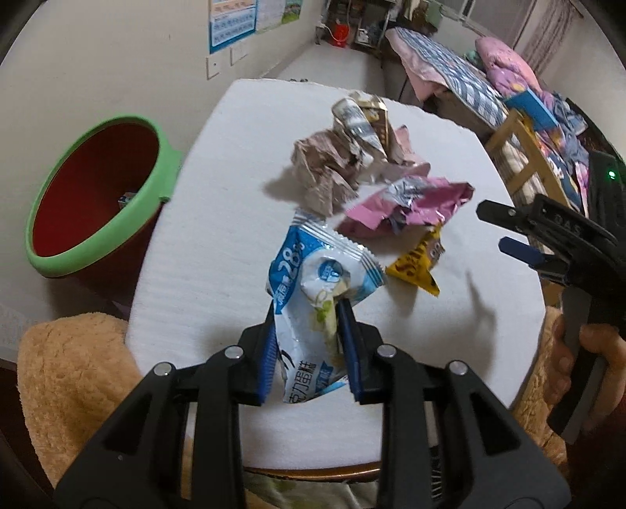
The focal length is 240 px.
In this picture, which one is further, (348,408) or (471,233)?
(471,233)

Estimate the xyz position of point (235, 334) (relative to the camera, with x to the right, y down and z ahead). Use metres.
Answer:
(-0.060, 0.068, 0.174)

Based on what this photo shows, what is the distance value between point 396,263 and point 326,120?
23.5 cm

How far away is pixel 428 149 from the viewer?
13.23 inches

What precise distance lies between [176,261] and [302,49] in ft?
6.964

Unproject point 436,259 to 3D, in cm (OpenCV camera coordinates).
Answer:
(11.7, 1.1, 20.4)

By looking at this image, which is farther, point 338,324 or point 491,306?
point 491,306

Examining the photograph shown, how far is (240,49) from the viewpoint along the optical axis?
716 millimetres

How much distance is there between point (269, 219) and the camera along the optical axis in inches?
8.97

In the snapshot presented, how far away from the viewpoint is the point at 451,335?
197mm

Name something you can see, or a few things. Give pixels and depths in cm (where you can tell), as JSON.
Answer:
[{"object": "blue-and-white wrapper", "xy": [317, 298], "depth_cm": 10.3}, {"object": "worktop", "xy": [219, 251], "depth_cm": 20.4}, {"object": "green-rimmed bin", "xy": [98, 196]}]

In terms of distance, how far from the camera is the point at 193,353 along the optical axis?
160 millimetres

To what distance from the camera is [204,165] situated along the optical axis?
0.809 feet

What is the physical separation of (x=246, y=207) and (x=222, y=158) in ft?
0.263

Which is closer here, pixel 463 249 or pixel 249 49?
pixel 463 249

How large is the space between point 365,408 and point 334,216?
18.1 cm

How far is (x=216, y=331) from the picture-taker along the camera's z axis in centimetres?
17.2

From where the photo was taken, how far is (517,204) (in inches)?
18.38
